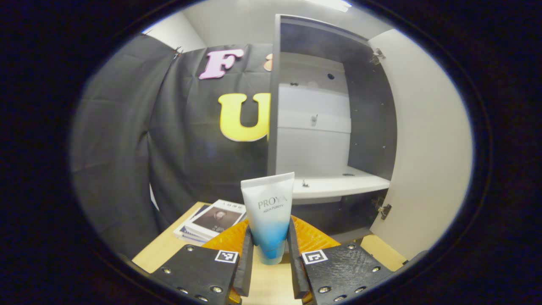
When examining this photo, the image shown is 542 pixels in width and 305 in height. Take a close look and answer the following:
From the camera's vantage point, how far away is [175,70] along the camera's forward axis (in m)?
0.698

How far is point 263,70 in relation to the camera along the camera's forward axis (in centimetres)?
79.4

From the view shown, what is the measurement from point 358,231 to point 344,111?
0.581m

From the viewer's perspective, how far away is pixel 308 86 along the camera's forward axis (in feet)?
1.741

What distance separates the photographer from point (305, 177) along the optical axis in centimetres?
38.8

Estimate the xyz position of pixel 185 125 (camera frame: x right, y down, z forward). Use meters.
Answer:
(-0.548, -0.218, 0.732)

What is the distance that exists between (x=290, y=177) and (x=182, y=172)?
86.1cm

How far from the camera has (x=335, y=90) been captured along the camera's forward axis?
535mm

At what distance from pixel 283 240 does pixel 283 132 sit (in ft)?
1.572

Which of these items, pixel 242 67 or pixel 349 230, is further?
pixel 242 67

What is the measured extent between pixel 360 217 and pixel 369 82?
0.633 meters

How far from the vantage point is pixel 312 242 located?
8.2 cm

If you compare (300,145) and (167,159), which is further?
(167,159)

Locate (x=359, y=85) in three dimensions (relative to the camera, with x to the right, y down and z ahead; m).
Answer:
(0.410, -0.362, 0.439)

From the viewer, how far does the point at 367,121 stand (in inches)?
17.29

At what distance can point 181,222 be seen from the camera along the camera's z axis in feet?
1.709

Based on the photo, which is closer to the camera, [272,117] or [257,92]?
[272,117]

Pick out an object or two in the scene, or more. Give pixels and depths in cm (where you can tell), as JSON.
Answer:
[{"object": "tabletop", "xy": [271, 284]}, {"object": "tube", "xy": [267, 213], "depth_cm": 10.2}]
